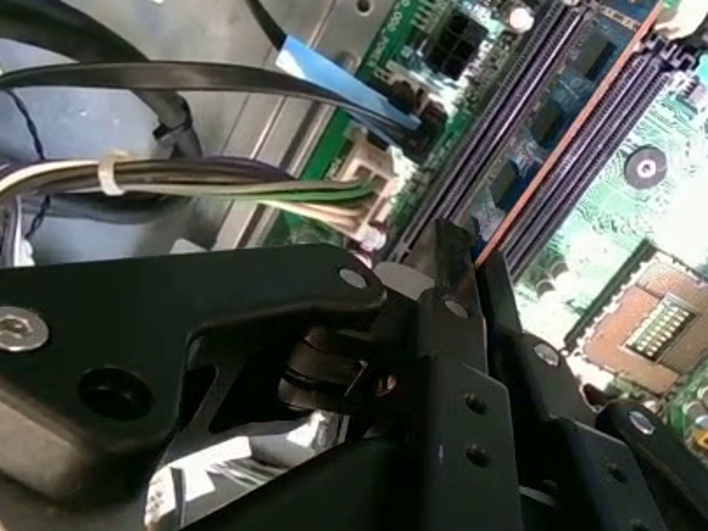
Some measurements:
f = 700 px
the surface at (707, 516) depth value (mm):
92
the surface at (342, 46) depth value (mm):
182
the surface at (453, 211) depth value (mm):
186
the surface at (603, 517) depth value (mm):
77
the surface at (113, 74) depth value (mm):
143
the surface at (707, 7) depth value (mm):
148
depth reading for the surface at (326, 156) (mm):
189
